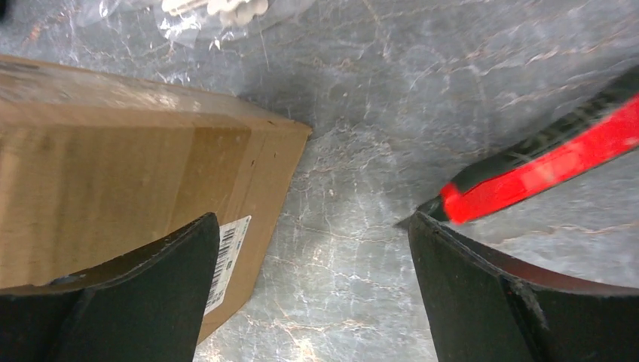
### Pick the nearer of the surface at (x=134, y=187) and the surface at (x=249, y=211).
1: the surface at (x=134, y=187)
2: the surface at (x=249, y=211)
1

### Pick the nearer of the surface at (x=46, y=88) and the surface at (x=50, y=58).
1: the surface at (x=46, y=88)
2: the surface at (x=50, y=58)
1

### Pick the nearer of the surface at (x=440, y=262) and the surface at (x=210, y=196).
1: the surface at (x=440, y=262)
2: the surface at (x=210, y=196)
1

### In this picture, how far from the camera is the surface at (x=53, y=116)?
1: 4.8 centimetres
2: 9.1 centimetres
2

